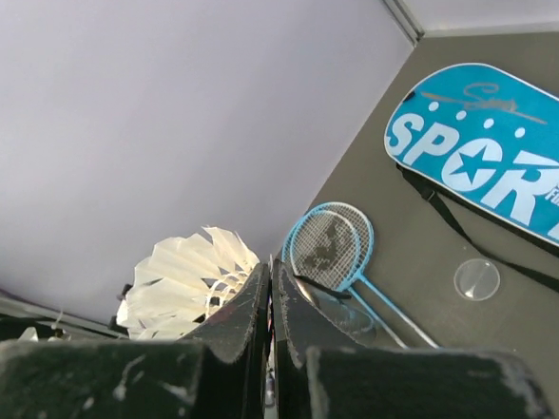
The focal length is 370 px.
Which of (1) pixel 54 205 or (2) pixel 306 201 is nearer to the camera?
(1) pixel 54 205

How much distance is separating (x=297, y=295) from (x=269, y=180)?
822 millimetres

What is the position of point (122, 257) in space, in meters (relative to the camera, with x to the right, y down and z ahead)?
(-0.348, 0.105, 0.820)

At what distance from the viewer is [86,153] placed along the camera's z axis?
0.71 meters

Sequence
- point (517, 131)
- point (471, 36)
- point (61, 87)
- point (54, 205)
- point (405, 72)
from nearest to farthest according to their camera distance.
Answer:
point (517, 131) → point (61, 87) → point (54, 205) → point (471, 36) → point (405, 72)

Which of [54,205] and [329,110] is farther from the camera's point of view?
[329,110]

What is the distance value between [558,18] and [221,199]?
74.1cm

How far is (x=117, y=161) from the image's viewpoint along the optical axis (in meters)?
0.75

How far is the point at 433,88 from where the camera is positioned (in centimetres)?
78.2

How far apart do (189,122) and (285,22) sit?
297mm

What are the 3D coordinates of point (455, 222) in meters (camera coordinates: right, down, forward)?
(0.298, 0.023, 0.625)

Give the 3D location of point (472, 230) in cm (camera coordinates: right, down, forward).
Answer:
(31.4, 3.4, 59.8)

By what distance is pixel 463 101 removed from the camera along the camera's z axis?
710mm

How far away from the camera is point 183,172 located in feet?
2.68

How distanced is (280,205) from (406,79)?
1.409 ft

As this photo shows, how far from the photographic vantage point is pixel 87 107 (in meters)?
0.69

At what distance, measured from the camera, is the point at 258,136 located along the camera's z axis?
2.842ft

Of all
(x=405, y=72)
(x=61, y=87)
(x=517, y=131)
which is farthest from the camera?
(x=405, y=72)

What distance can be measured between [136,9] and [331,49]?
1.405ft

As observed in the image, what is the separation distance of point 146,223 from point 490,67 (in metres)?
0.76

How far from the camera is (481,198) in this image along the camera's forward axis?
1.969 ft

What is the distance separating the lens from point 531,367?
18.14 inches

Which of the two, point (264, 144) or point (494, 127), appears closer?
point (494, 127)
